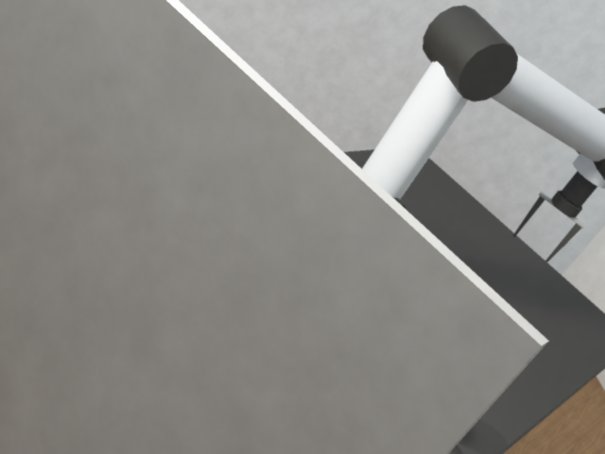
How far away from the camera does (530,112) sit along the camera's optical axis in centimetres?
178.4

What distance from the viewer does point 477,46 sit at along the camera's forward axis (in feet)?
5.280

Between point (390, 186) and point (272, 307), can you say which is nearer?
point (272, 307)

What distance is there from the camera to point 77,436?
1124mm

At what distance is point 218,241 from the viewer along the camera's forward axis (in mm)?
1003

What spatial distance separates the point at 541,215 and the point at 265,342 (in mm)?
4167

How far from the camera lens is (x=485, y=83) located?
5.435 ft

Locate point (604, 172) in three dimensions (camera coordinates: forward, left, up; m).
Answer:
(1.968, -0.570, 0.103)

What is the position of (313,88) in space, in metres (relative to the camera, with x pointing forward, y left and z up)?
(4.438, -0.046, 0.589)

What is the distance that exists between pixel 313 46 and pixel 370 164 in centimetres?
264.4

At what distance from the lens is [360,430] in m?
0.944

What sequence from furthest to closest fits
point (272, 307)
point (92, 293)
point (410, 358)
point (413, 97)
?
point (413, 97) → point (92, 293) → point (272, 307) → point (410, 358)

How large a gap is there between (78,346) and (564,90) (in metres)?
1.059

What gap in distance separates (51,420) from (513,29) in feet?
11.937

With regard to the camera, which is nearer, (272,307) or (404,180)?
(272,307)

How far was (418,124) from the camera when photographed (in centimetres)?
170.3

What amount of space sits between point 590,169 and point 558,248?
0.182 m

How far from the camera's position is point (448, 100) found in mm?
1679

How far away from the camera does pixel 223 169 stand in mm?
992

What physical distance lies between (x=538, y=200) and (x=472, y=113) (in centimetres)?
260.2

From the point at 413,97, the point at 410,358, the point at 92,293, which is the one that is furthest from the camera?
the point at 413,97

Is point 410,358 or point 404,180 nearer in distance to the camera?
point 410,358

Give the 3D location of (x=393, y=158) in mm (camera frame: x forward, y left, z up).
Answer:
(1735, -152, 114)
